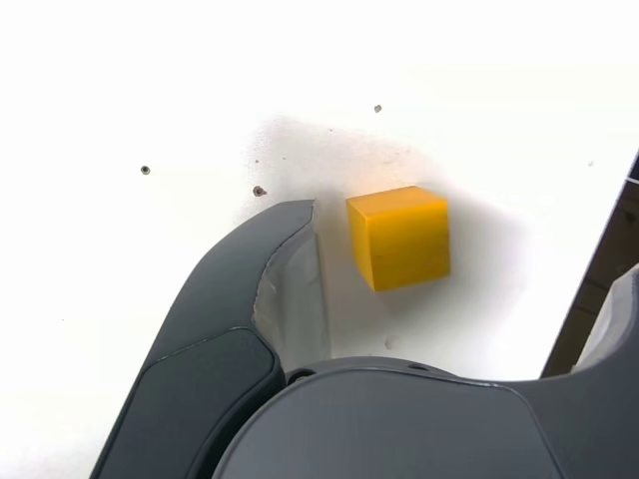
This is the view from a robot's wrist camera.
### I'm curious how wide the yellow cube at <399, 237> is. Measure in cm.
5.0 cm

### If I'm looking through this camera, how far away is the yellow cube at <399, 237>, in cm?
18.8 cm

